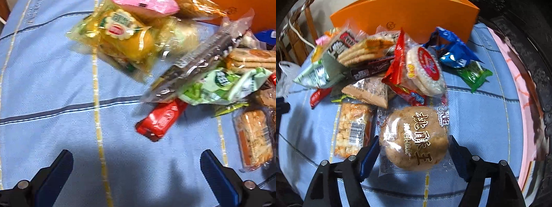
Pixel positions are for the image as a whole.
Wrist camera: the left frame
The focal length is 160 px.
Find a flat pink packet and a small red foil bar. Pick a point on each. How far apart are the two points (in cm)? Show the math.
Flat pink packet: pixel (143, 2), depth ≈ 14.3 cm
Small red foil bar: pixel (160, 120), depth ≈ 17.3 cm
Gap across the image ≈ 12.7 cm
Depth gap = 17.3 - 14.3 = 3.0 cm
Straight-line distance = √(gap across the image² + depth gap²) = √(12.7² + 3.0²) = 13.0 cm
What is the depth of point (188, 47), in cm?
16.8
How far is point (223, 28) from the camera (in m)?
0.137
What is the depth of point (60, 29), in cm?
20.8
